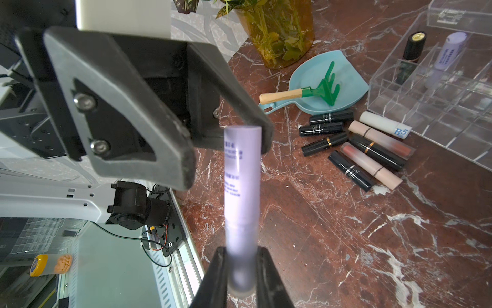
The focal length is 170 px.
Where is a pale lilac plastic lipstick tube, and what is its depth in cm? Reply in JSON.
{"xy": [241, 137], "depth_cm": 7.3}
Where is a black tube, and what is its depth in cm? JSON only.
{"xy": [347, 167], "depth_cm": 28.2}
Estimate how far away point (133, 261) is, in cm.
48.3
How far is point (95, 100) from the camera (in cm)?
7.7
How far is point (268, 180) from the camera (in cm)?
36.5
